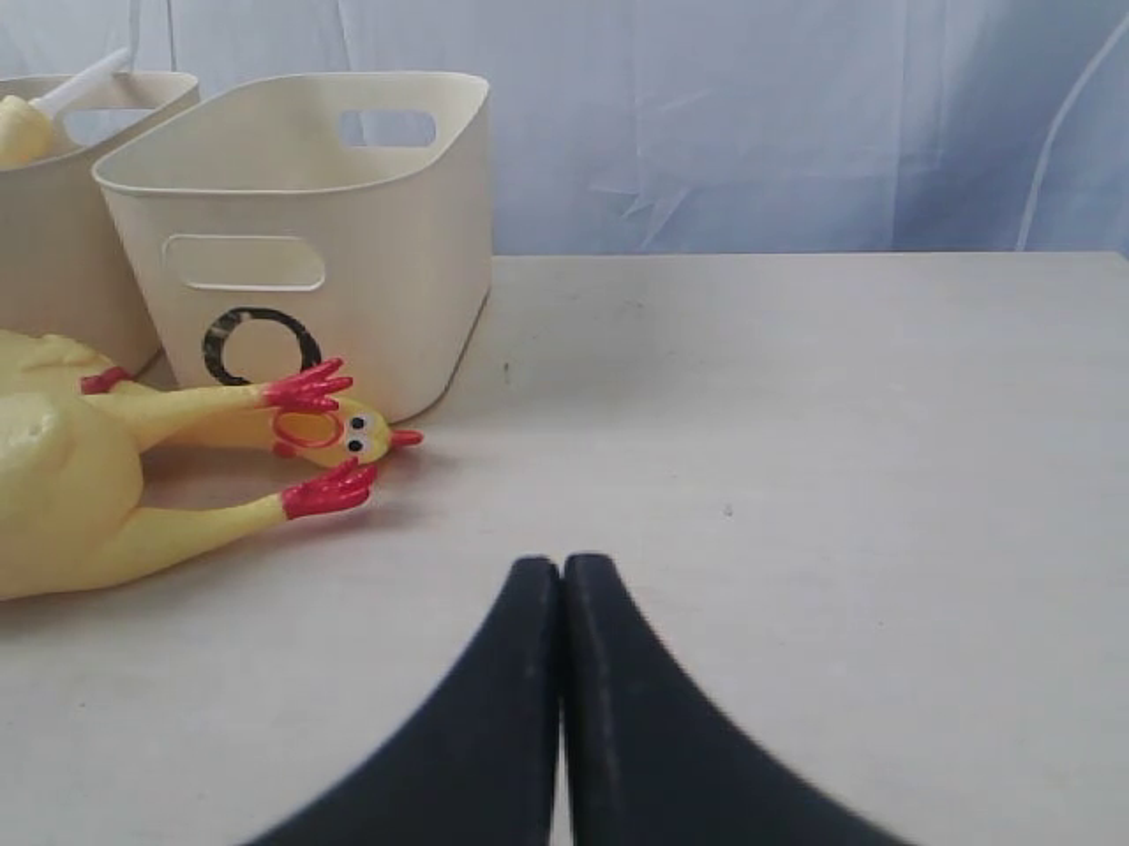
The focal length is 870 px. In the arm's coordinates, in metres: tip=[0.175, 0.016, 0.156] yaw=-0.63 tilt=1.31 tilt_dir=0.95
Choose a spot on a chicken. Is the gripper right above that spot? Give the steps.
Chicken: pixel (80, 423)
Spot straight below the gripper: below the picture
Gap right in the picture ≈ -0.200 m
Gap up in the picture ≈ 0.210 m
Picture right, in the arm's axes = (cos(yaw), sin(yaw)) = (cos(-0.63), sin(-0.63)) = (0.808, -0.589)
Picture up, in the arm's axes = (-sin(yaw), cos(yaw)) = (0.589, 0.808)
Move = gap right * picture right + gap up * picture up = -0.200 * (0.808, -0.589) + 0.210 * (0.589, 0.808) = (-0.038, 0.287) m
New position = tip + move = (0.175, 0.016) + (-0.038, 0.287) = (0.137, 0.303) m
Length of the move = sqrt((-0.038)^2 + 0.287^2) = 0.290 m
Lined up (within 0.02 m)? 0.290 >= 0.02, so no
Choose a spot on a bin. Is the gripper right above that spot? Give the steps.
Bin: pixel (288, 247)
Spot straight below the gripper: below the picture
Gap right in the picture ≈ -0.143 m
Gap up in the picture ≈ 0.337 m
Picture right, in the arm's axes = (cos(yaw), sin(yaw)) = (cos(-0.63), sin(-0.63)) = (0.808, -0.589)
Picture up, in the arm's axes = (-sin(yaw), cos(yaw)) = (0.589, 0.808)
Move = gap right * picture right + gap up * picture up = -0.143 * (0.808, -0.589) + 0.337 * (0.589, 0.808) = (0.083, 0.357) m
New position = tip + move = (0.175, 0.016) + (0.083, 0.357) = (0.258, 0.373) m
Length of the move = sqrt(0.083^2 + 0.357^2) = 0.367 m
Lined up (within 0.02 m)? 0.367 >= 0.02, so no
